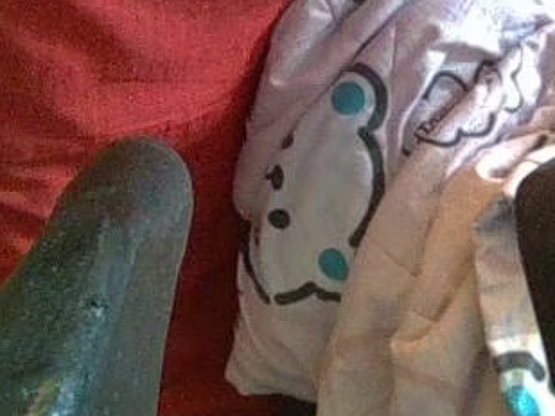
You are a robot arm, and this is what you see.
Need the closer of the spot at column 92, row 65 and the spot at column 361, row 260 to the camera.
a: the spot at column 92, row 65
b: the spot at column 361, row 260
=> a: the spot at column 92, row 65
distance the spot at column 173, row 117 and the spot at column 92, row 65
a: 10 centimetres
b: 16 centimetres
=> a: 10 centimetres
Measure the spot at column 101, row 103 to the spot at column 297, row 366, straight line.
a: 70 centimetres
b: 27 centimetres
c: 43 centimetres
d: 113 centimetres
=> b: 27 centimetres
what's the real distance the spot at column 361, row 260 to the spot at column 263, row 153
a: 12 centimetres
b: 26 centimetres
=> a: 12 centimetres
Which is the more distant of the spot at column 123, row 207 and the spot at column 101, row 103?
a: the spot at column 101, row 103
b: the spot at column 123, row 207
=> a: the spot at column 101, row 103
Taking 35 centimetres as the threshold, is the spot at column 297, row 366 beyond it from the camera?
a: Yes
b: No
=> a: Yes
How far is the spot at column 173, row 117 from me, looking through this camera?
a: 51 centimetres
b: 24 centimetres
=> a: 51 centimetres
